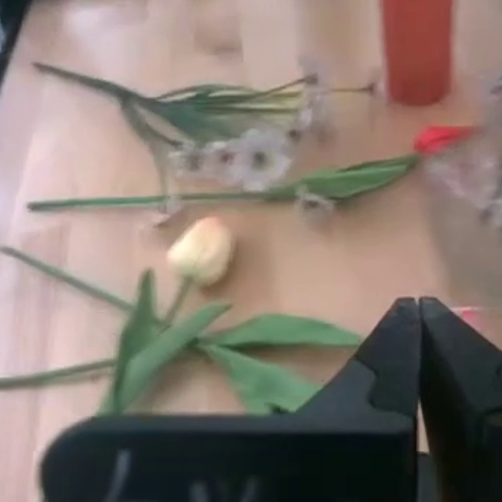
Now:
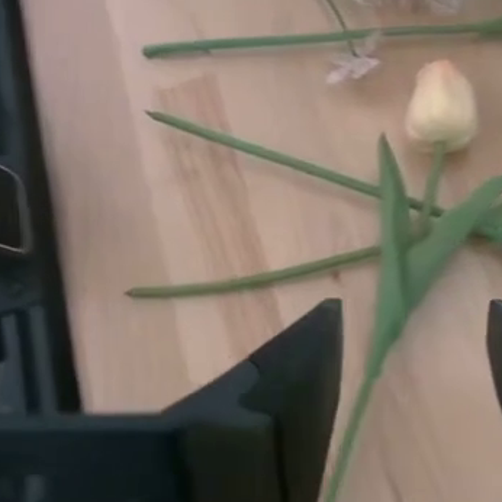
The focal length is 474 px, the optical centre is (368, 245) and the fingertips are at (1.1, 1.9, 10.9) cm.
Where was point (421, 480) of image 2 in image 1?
out of view
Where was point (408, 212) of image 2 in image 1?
[150, 329]
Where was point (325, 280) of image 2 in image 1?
[87, 383]
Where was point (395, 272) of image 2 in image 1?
[114, 375]
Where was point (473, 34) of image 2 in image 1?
[258, 200]
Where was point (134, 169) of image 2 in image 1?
out of view
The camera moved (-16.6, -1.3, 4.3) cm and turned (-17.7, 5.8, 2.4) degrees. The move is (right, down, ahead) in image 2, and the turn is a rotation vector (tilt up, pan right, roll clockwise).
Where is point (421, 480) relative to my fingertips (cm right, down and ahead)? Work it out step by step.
In image 1: out of view, so can't triangulate
Estimated depth ≈ 19.2 cm
Right of the camera = (x − centre x) × depth / focal length = (421 − 368) × 19.2 / 474 = 2.1 cm
Down from the camera = (y − centre y) × depth / focal length = (480 − 245) × 19.2 / 474 = 9.5 cm
From the fingertips = (right, down, depth) − fingertips = (2.1, 9.5, 19.2) − (1.1, 1.9, 10.9) = (1.0, 7.6, 8.3) cm
Between the fingers? no
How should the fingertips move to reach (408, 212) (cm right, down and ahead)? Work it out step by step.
In image 1: (150, 329)
Lens distortion: small
Without the rotation = (150, 329) rotated by (17.7, -5.8, -2.4) degrees = (92, 192)
Shift in x = 92 − 408 = -316 px
Pixels from centre = 92 − 368 = -276 px
Depth = (focal length × move right − pixels from centre × move ahead) / shift = (474 × (-16.6) − (-276) × 4.3) / (-316) = (-7868.4 − (-1186.8)) / (-316) = -6681.6 / (-316) = 21.1 cm
Right of the camera = (x − centre x) × depth / focal length = (408 − 368) × 21.1 / 474 = 1.8 cm
Down from the camera = (y − centre y) × depth / focal length = (212 − 245) × 21.1 / 474 = -1.5 cm
From the fingertips = (right, down, depth) − fingertips = (1.8, -1.5, 21.1) − (1.1, 1.9, 10.9) = (0.7, -3.4, 10.2) cm
Between the fingers? no
